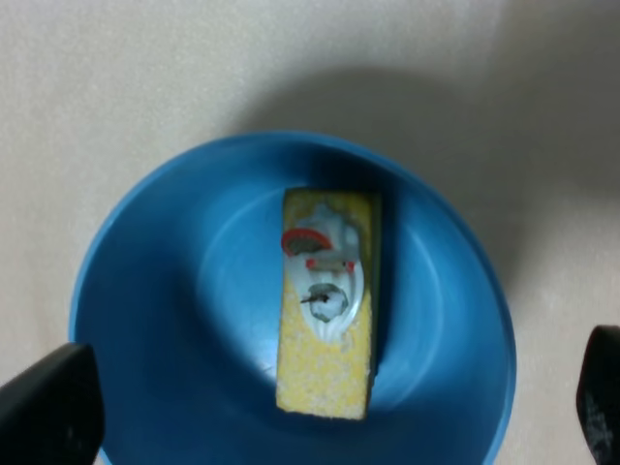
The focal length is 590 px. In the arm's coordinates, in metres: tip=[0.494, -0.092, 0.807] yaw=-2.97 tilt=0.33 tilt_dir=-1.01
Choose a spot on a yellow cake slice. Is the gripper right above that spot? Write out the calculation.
Yellow cake slice: pixel (328, 305)
Where the gripper would land: (344, 333)
Error right in the picture ≈ -0.004 m
Error up in the picture ≈ 0.008 m
Picture right, in the arm's axes = (cos(yaw), sin(yaw)) = (cos(-2.97), sin(-2.97)) = (-0.985, -0.171)
Picture up, in the arm's axes = (-sin(yaw), cos(yaw)) = (0.171, -0.985)
Move = error right × picture right + error up × picture up = -0.004 × (-0.985, -0.171) + 0.008 × (0.171, -0.985) = (0.005, -0.007) m
Goal = tip + move = (0.494, -0.092) + (0.005, -0.007) = (0.499, -0.099) m
Length of the move = √(0.005² + (-0.007)²) = 0.009 m
Lined up (within 0.02 m)? 0.009 < 0.02, so yes
